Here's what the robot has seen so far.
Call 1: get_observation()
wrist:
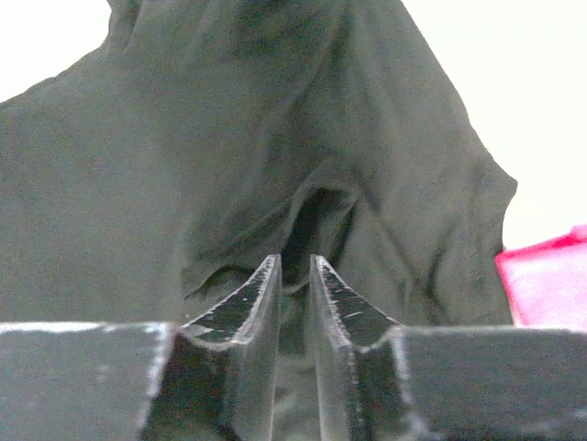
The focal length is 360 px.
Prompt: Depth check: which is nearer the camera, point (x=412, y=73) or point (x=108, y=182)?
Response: point (x=412, y=73)

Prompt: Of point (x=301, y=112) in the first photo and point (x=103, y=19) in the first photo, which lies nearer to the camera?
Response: point (x=301, y=112) in the first photo

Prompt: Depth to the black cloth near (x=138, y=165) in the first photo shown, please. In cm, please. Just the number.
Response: 29.2

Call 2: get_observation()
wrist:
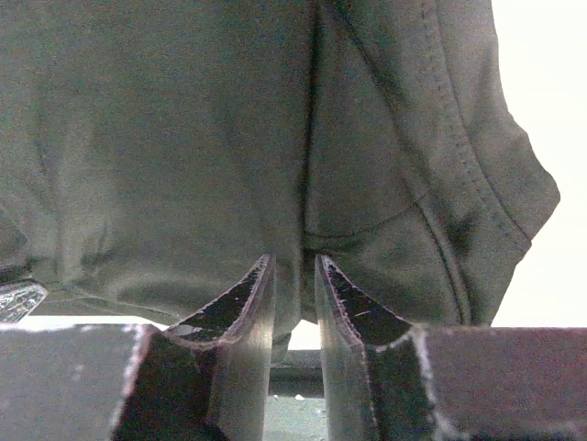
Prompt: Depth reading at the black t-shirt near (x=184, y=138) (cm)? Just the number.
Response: 15.0

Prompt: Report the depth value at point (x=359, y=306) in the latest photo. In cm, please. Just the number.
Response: 8.9

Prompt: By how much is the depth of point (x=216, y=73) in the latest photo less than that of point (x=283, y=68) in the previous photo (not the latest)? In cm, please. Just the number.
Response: 10.6

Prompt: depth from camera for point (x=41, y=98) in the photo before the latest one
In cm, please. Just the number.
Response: 30.9

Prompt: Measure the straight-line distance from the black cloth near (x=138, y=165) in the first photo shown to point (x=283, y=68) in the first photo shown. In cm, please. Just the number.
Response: 14.3

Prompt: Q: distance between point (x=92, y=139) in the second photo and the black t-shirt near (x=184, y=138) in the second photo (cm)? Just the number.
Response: 4.9

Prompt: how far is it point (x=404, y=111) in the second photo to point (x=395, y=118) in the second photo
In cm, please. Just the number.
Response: 0.4

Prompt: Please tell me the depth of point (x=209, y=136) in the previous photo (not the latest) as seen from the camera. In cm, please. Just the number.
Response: 26.6

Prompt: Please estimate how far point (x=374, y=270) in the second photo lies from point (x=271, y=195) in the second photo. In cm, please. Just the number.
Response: 5.2

